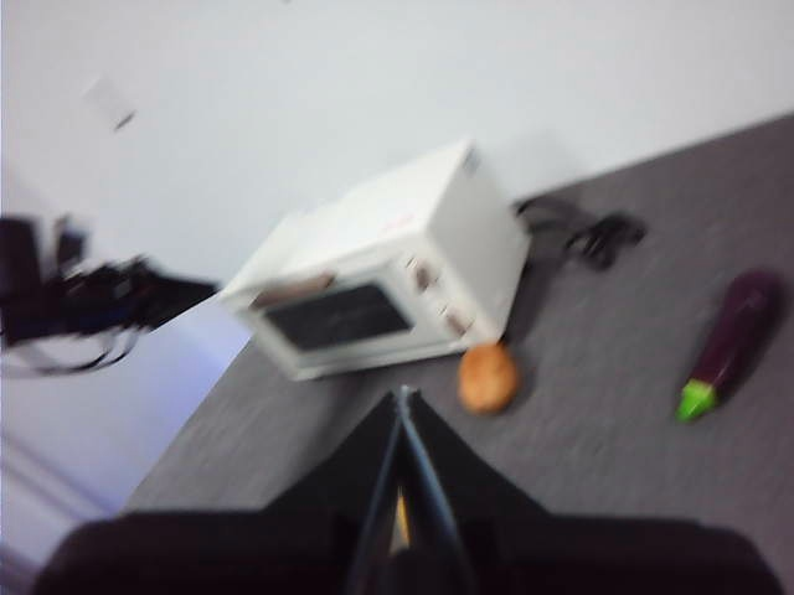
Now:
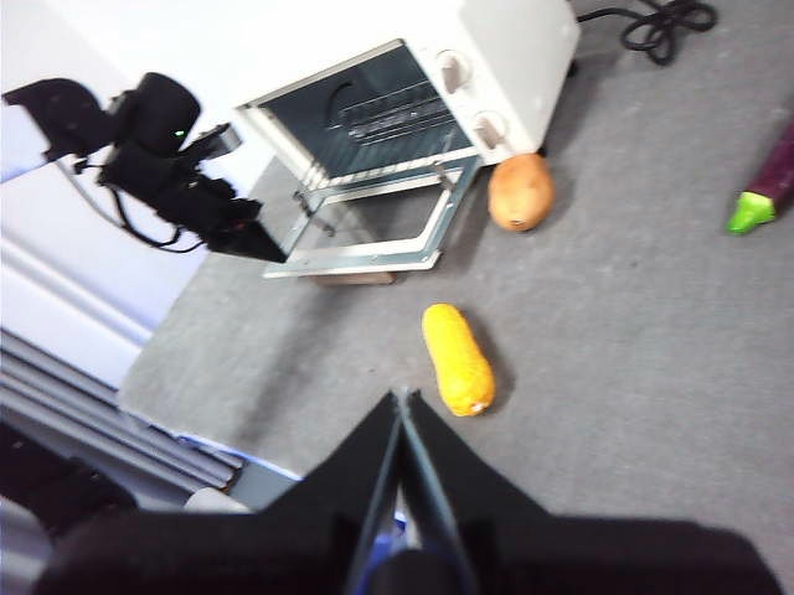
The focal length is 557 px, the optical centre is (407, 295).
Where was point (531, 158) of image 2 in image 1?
[494, 348]
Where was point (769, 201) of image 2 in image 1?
[712, 387]
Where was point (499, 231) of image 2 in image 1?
[469, 415]
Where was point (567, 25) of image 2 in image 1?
[518, 235]
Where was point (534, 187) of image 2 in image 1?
[499, 375]
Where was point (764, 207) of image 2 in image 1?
[708, 393]
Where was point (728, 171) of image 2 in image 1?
[671, 363]
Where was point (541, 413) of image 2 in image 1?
out of view
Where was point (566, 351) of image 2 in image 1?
hidden
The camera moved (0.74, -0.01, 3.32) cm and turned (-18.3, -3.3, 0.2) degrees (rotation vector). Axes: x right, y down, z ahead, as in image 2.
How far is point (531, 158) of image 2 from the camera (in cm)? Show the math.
In image 1: (494, 348)
Lens distortion: small
Without the rotation = (494, 348) rotated by (18.3, 3.3, -0.2) degrees = (530, 167)
Shift in y = 167 - 158 = 9 px, too small to triangulate
Estimated depth: about 56.6 cm
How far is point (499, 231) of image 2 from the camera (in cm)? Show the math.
In image 1: (469, 415)
Lens distortion: small
Without the rotation = (469, 415) rotated by (18.3, 3.3, -0.2) degrees = (501, 235)
Shift in y = 235 - 231 = 4 px, too small to triangulate
Estimated depth: about 60.5 cm
